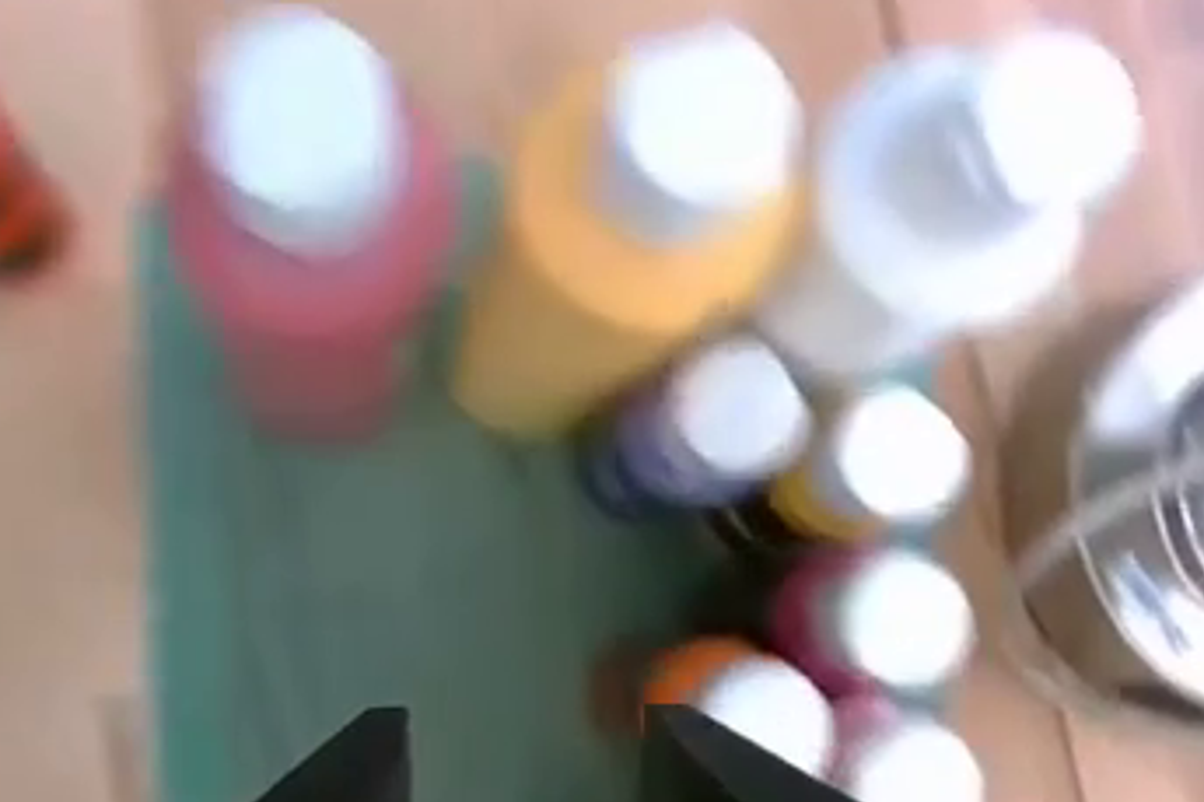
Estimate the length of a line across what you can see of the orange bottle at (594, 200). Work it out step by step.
Actual size: about 4.6 cm
Edge pixels: (536, 116), (690, 337)
Size in the image = sqrt((690 - 536)^2 + (337 - 116)^2) = 269 px
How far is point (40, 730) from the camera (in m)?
0.312
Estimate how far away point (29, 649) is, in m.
0.313
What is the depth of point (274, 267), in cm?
18.1
